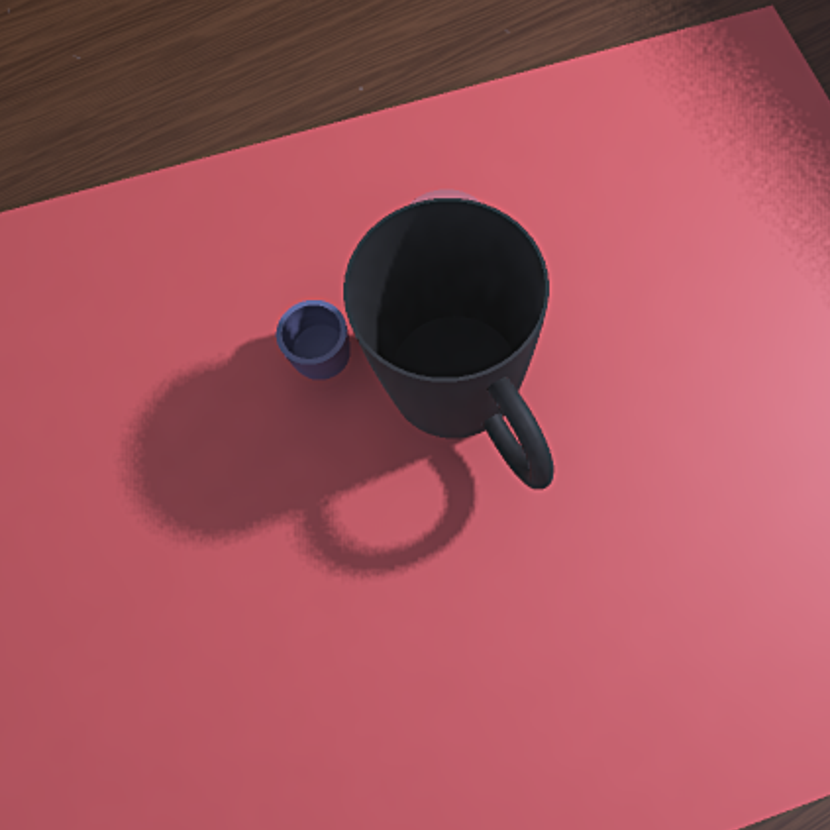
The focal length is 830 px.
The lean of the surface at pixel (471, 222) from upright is 3°.
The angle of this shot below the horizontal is 71°.
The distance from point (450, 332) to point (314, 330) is 6.9 centimeters.
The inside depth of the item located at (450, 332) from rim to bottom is 9.5 centimeters.
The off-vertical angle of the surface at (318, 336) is 88°.
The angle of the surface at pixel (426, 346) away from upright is 90°.
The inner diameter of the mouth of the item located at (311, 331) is 2.8 centimeters.
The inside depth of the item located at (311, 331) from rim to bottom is 2.0 centimeters.
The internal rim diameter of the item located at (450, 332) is 7.8 centimeters.
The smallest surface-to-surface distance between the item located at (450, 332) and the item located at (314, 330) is 1.7 centimeters.
